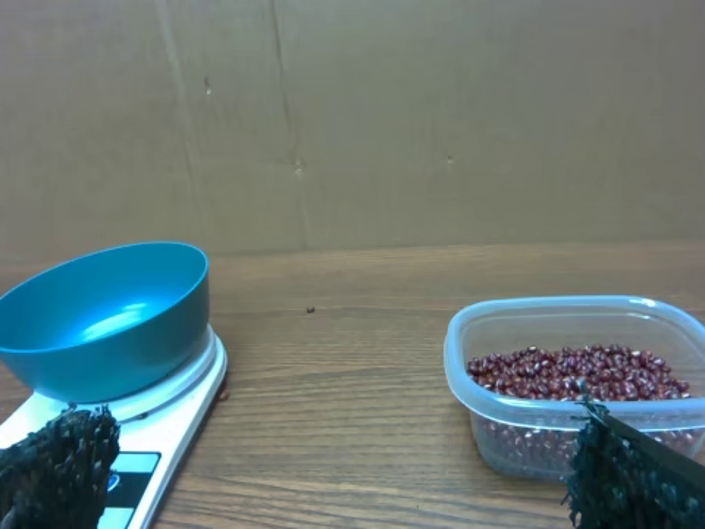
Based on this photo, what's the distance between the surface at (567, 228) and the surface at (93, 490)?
23.6 in

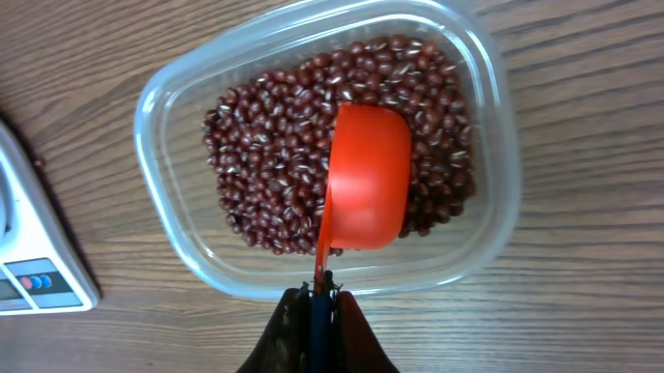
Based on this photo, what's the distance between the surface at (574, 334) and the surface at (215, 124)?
9.6 in

